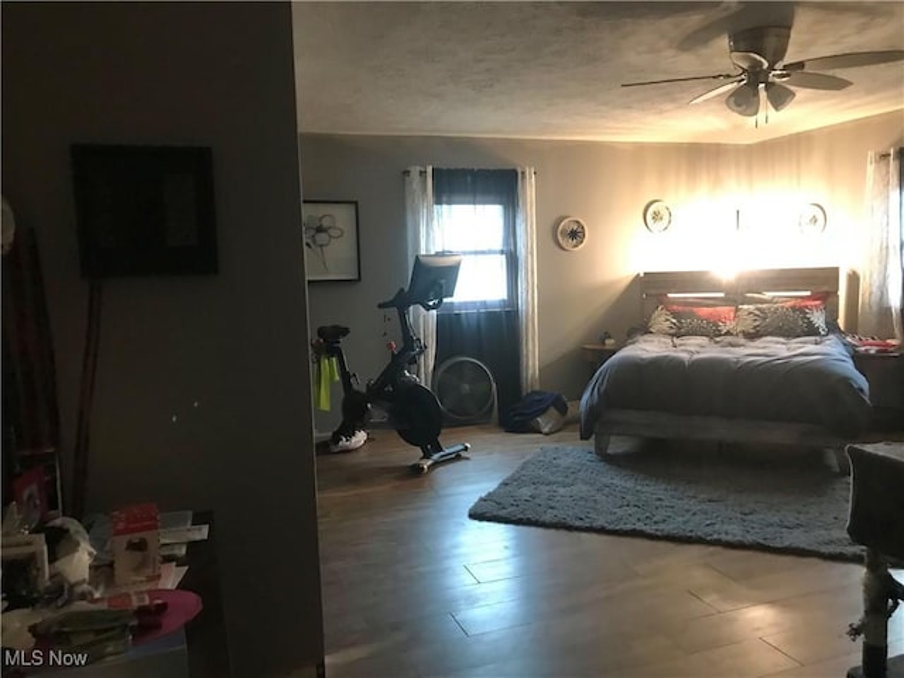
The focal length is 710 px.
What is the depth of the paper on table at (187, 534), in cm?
187.9
